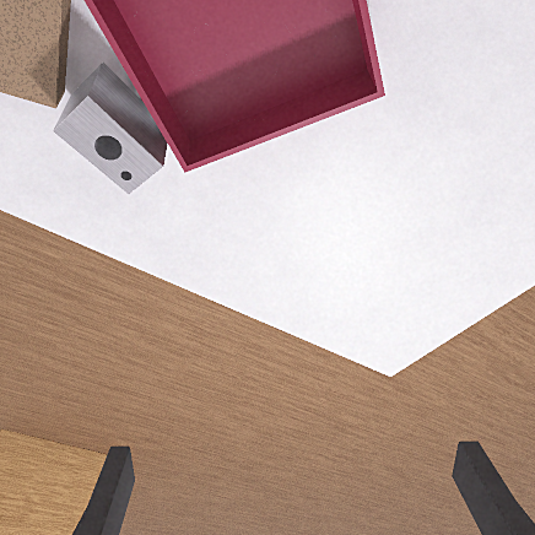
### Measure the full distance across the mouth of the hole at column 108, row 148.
about 2.3cm

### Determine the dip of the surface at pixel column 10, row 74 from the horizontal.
about 0 degrees

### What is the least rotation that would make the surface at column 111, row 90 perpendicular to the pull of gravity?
about 90 degrees

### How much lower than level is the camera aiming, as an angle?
about 46 degrees

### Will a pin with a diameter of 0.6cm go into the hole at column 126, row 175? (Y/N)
Y

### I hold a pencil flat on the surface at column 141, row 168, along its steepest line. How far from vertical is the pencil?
about 90 degrees

